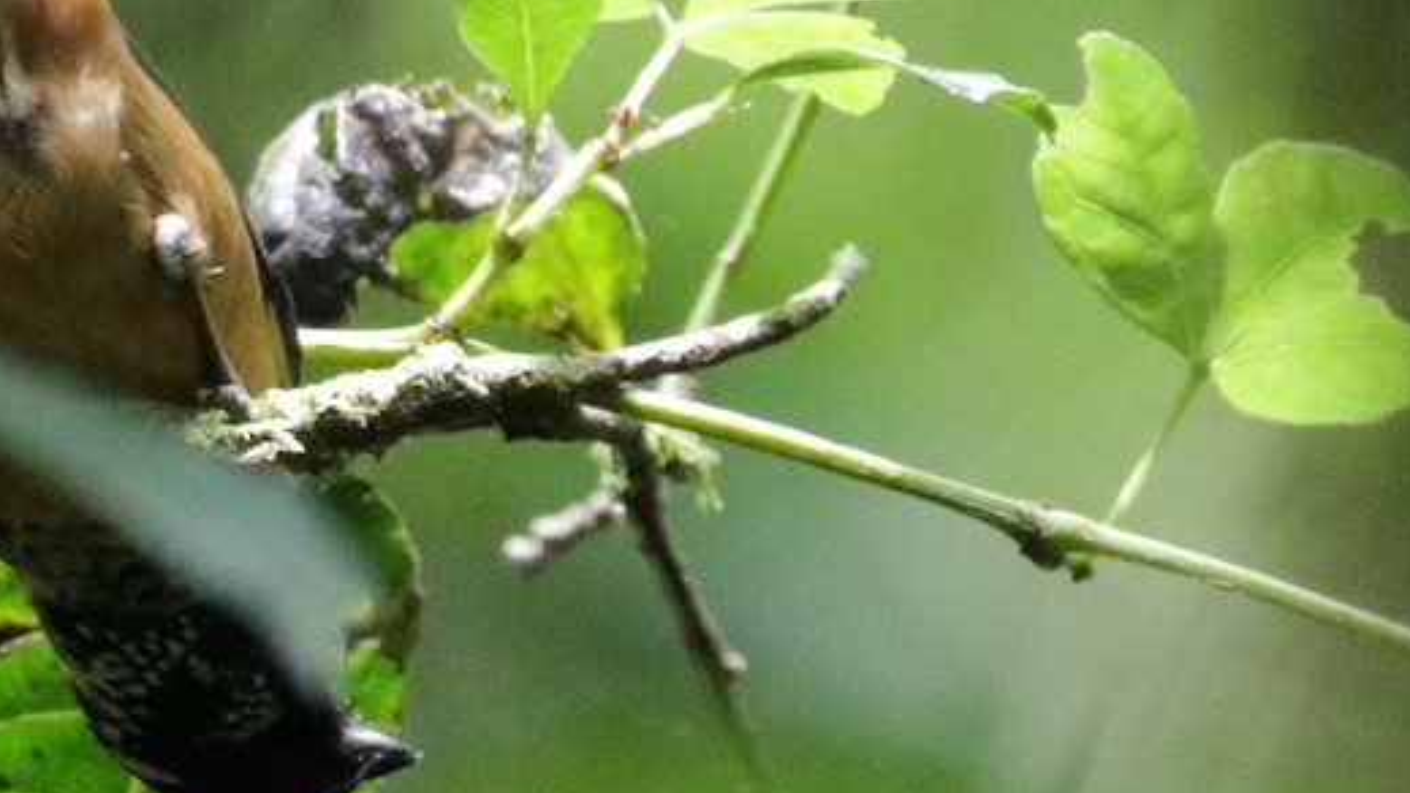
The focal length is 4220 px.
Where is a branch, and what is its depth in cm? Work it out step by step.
Location: (506, 384)
Endpoints: (218, 444), (851, 286)
Apparent size = sqrt((851 - 218)**2 + (444 - 286)**2) = 652 px
True size ~ 6.5 cm
Distance = focal length * true size / apparent size = 4220 * 6.5 / 652 = 42.1 cm
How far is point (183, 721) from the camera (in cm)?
48.2
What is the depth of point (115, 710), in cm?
47.6
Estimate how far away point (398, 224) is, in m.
0.473
